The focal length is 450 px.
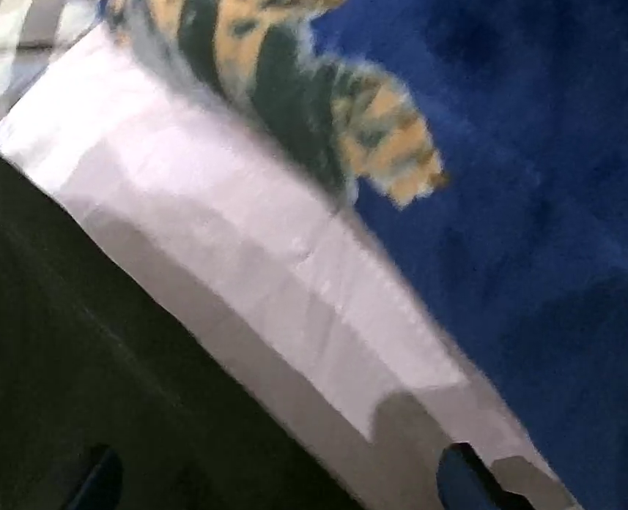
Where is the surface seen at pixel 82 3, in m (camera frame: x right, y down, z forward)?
(-0.313, -0.374, 0.509)

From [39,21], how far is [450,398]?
708 mm

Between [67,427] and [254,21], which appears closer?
[254,21]

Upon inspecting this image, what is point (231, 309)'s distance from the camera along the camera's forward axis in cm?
20.9

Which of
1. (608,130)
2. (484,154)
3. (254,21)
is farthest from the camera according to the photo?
(254,21)

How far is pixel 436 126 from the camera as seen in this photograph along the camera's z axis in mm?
87

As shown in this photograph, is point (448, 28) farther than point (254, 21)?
No

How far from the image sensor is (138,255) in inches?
10.26

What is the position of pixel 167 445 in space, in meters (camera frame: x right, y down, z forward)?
(-0.060, 0.077, 0.165)

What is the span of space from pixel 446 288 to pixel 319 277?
100 mm

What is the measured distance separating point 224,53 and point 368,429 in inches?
6.04

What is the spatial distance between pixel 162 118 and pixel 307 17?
22.6 cm

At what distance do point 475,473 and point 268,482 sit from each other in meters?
0.085

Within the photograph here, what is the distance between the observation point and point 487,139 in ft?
0.251

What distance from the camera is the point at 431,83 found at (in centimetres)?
8.7

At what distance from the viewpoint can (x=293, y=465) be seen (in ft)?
0.487

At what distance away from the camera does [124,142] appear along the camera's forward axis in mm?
330

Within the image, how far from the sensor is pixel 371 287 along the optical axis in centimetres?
18.1

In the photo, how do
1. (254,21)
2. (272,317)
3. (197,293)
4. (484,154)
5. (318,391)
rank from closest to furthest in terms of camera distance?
(484,154)
(254,21)
(318,391)
(272,317)
(197,293)

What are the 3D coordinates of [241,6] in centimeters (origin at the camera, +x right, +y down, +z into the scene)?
(-2.4, -9.3, 14.8)

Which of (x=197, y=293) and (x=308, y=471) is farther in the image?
(x=197, y=293)

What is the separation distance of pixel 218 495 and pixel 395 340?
9.0cm

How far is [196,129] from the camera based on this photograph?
0.939ft
